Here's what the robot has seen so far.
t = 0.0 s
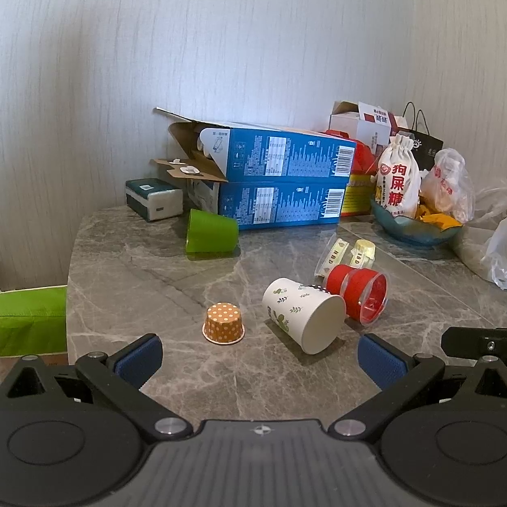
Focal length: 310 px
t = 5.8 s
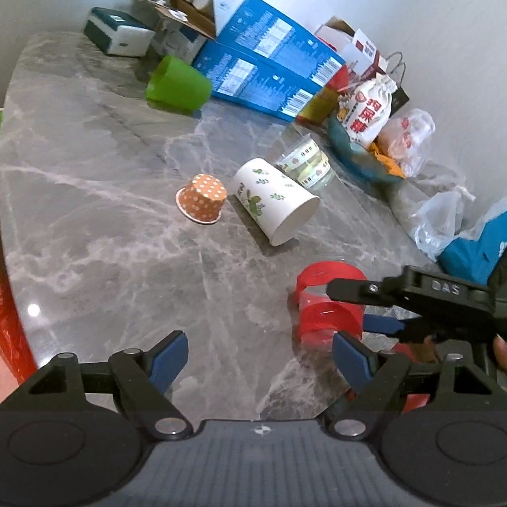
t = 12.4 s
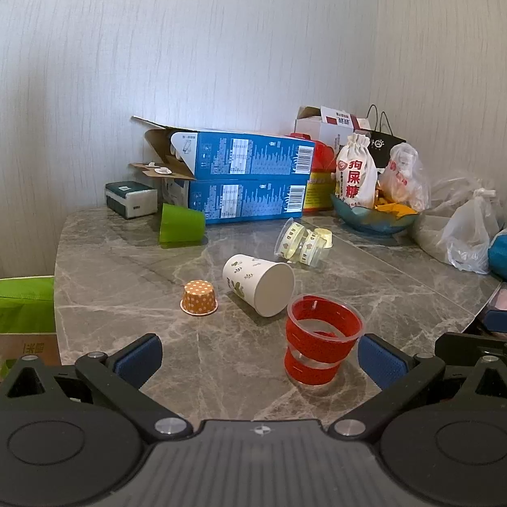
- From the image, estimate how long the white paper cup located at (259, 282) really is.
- ~93 mm.
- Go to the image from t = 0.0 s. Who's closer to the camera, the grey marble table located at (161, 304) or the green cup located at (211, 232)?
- The grey marble table.
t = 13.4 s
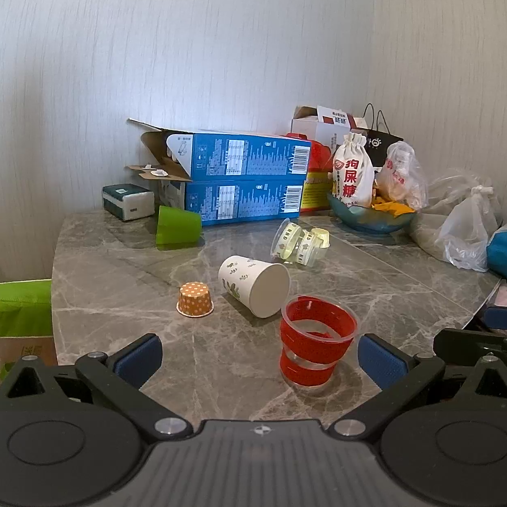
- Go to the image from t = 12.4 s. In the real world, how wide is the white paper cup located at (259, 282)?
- ~61 mm.
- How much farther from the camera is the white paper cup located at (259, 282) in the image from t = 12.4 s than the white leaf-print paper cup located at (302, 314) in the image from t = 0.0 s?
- 49 mm.
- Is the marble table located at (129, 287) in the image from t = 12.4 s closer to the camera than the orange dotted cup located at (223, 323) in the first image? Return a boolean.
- False
